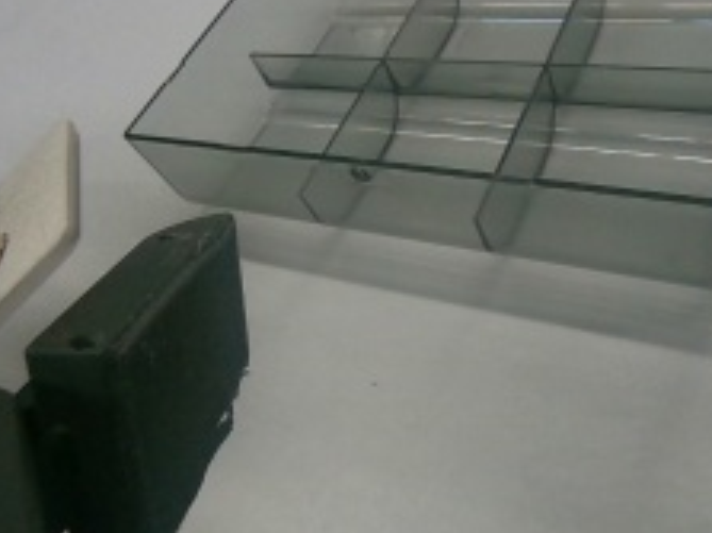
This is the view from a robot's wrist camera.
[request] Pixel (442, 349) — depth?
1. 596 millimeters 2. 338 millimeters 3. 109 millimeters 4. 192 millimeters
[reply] 4.
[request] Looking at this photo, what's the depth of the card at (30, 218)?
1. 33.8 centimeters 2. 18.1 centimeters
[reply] 2.
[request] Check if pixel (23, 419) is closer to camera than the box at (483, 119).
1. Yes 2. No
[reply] 1.
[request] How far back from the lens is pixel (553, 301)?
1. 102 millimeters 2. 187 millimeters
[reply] 2.
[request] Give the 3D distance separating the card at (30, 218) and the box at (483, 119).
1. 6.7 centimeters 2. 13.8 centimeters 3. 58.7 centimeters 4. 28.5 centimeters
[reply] 2.
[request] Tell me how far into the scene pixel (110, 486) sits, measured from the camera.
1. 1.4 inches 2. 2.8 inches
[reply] 2.
